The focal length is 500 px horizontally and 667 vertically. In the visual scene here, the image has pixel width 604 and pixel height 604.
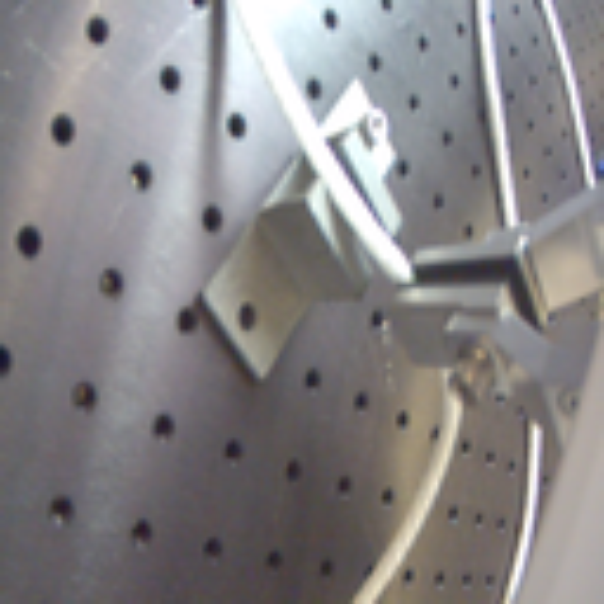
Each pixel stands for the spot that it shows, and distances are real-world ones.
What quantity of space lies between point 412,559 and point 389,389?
0.209 feet

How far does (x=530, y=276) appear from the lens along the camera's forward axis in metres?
0.113

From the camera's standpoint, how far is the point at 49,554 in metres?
0.119

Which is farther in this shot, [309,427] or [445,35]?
[445,35]

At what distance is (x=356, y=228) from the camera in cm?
13.3

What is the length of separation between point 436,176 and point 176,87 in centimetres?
12.1

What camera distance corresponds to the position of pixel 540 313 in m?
0.115

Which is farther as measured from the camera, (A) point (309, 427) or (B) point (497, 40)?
(B) point (497, 40)

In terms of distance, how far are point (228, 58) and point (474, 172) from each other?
0.140 meters

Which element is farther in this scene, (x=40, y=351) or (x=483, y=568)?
(x=483, y=568)

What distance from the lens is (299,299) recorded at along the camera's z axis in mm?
166

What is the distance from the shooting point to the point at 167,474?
141 millimetres

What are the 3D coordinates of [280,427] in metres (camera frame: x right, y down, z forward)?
(-0.009, 0.031, 0.166)

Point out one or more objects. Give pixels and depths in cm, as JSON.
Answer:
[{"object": "fixture", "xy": [290, 257], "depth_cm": 15.8}]

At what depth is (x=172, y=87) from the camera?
0.477 ft

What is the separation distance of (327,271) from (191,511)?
0.070m

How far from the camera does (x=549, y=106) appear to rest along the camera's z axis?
0.959 feet

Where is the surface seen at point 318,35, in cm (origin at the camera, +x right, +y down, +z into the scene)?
(0.4, -7.5, 17.3)
